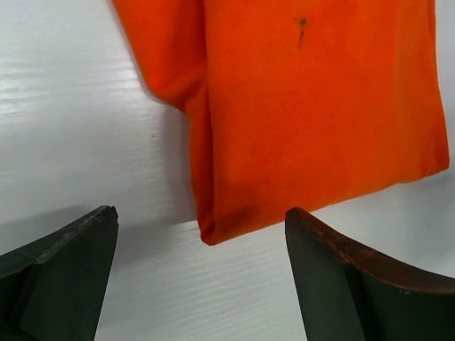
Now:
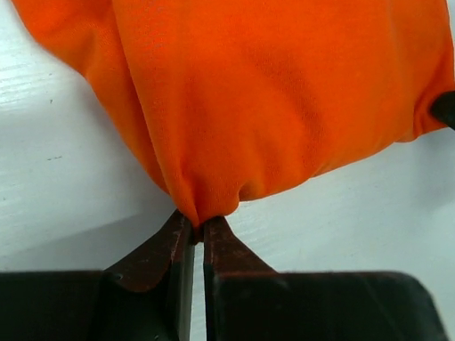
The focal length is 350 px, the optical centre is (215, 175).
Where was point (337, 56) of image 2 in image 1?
[358, 116]
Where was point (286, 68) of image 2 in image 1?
[321, 123]
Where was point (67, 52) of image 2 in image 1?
[170, 103]
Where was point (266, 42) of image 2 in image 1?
[309, 104]
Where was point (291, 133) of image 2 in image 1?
[322, 170]
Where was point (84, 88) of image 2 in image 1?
[176, 128]
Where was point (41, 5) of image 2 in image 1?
[158, 71]
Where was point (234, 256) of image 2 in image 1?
on the gripper
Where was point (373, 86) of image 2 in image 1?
[383, 139]
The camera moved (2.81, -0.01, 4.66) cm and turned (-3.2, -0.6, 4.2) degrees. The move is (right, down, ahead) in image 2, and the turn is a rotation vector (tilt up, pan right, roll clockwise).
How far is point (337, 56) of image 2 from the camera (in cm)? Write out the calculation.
Same point in image 1: (358, 116)
Lens distortion: small
With the camera's turn undone = (358, 116) rotated by (3.2, 0.6, -4.2) degrees = (359, 85)
Shift in y = 85 - 56 = 29 px
Pixels from centre = 85 - 175 = -90 px
Depth = (focal length * move down - pixels from centre * move ahead) / shift = (350 * (-0.01) - (-90) * 4.66) / 29 = (-3.5 - (-419.4)) / 29 = 415.9 / 29 = 14.3 cm
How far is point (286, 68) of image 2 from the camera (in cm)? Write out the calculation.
Same point in image 1: (321, 123)
Lens distortion: small
With the camera's turn undone = (321, 123) rotated by (3.2, 0.6, -4.2) degrees = (321, 95)
Shift in x = 321 - 286 = 35 px
Pixels from centre = 321 - 215 = 106 px
Depth = (focal length * move right - pixels from centre * move ahead) / shift = (350 * 2.81 - 106 * 4.66) / 35 = (983.5 - 493.96) / 35 = 489.54 / 35 = 14.0 cm
